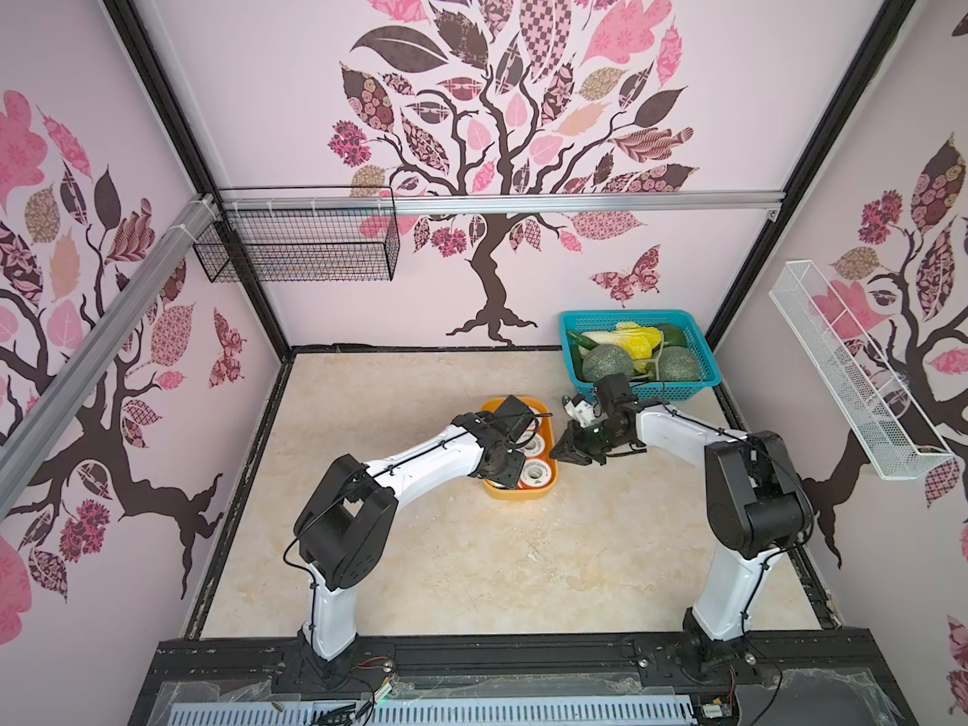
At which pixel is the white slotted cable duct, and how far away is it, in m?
(571, 712), 0.716 m
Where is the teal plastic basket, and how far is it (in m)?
(573, 320), 1.183 m
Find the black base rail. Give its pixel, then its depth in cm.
(783, 686), 72.8 cm
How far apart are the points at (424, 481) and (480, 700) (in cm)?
42.7
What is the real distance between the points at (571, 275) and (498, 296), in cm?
19.2
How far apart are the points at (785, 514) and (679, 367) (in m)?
0.569
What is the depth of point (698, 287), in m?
1.140
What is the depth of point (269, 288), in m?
1.148
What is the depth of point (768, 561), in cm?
55.1
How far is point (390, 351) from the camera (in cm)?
126.2
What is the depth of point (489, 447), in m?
0.655
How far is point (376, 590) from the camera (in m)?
0.837
